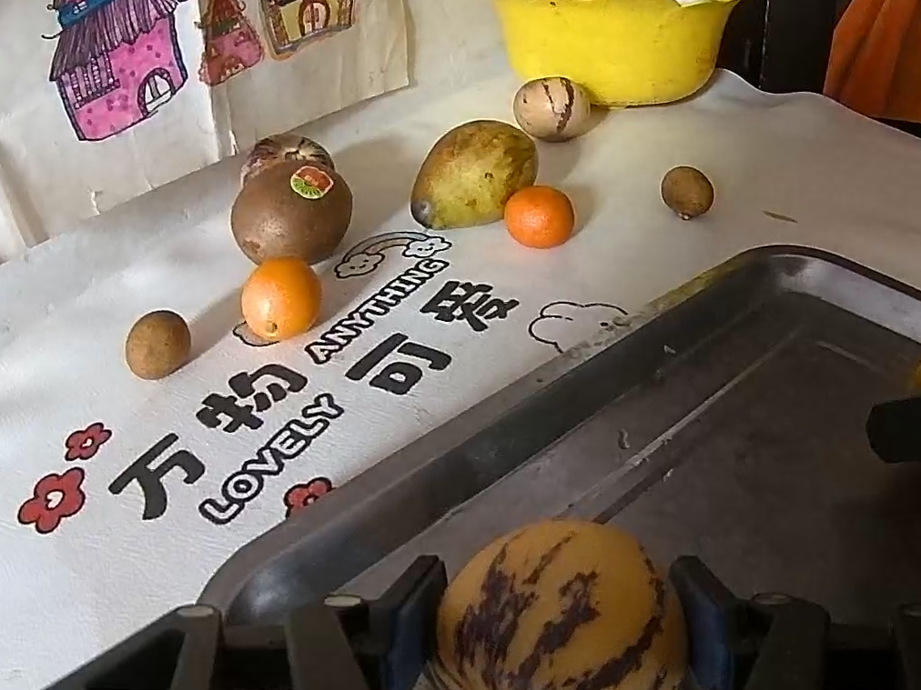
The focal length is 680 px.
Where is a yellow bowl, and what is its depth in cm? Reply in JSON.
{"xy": [611, 42], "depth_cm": 42.5}
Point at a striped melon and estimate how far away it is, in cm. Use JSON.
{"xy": [558, 637], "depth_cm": 10.8}
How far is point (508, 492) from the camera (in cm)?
20.7
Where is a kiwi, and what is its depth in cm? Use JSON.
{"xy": [292, 212], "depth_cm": 27.9}
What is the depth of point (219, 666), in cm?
7.8
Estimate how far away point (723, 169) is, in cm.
40.2
